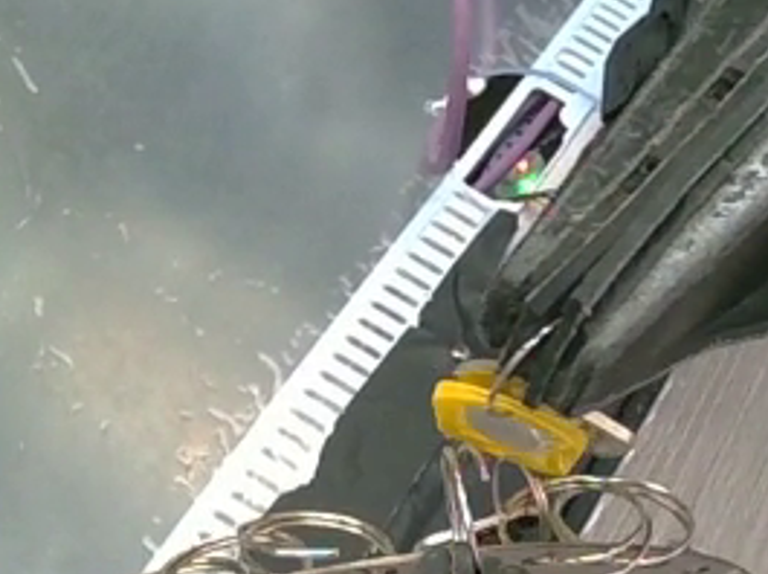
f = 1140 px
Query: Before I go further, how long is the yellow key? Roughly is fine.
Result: 2 centimeters
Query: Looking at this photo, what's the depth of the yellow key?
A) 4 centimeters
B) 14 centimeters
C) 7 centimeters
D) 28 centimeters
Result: B
